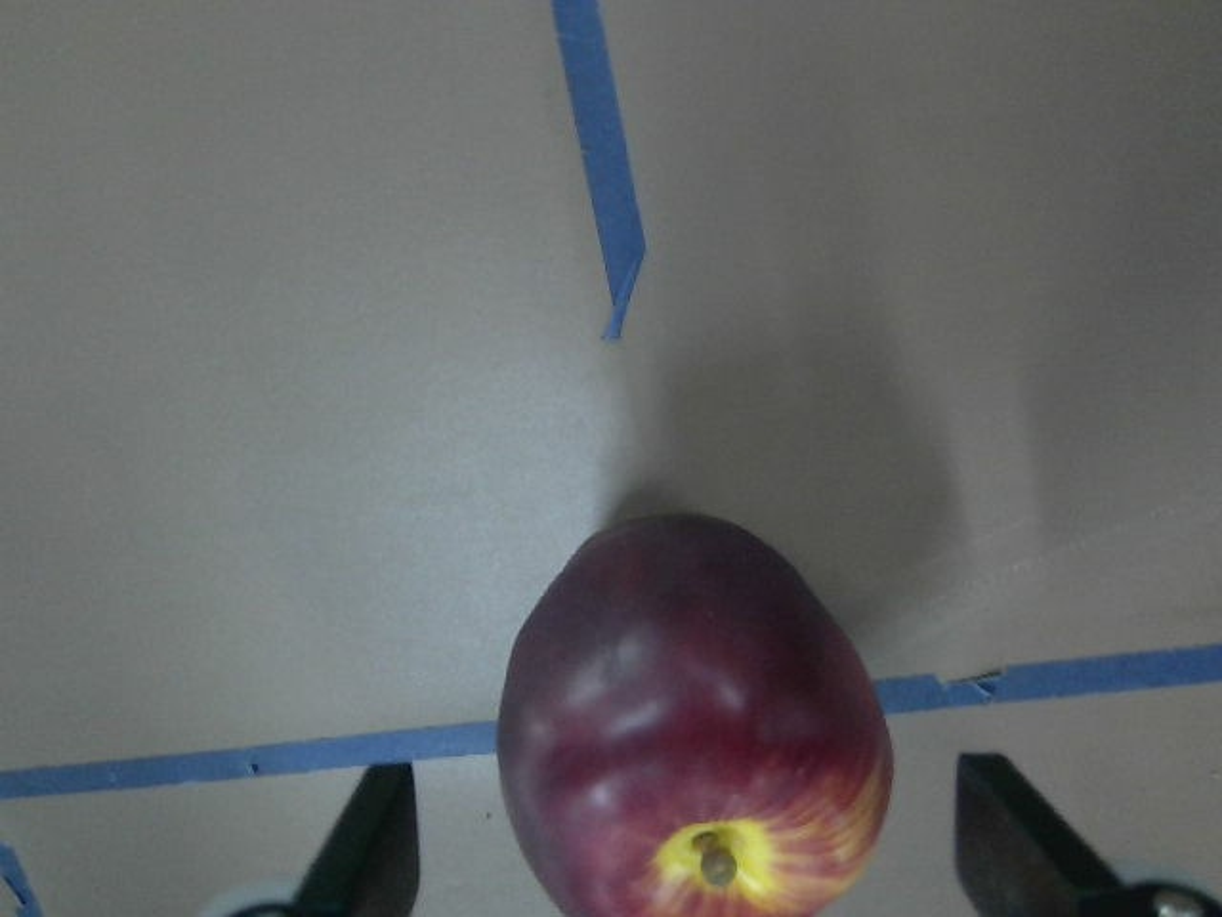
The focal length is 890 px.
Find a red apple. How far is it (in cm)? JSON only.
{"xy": [694, 744], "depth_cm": 15.6}
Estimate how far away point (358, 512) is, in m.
0.23
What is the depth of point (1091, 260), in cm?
18.3
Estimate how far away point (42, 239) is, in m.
0.22
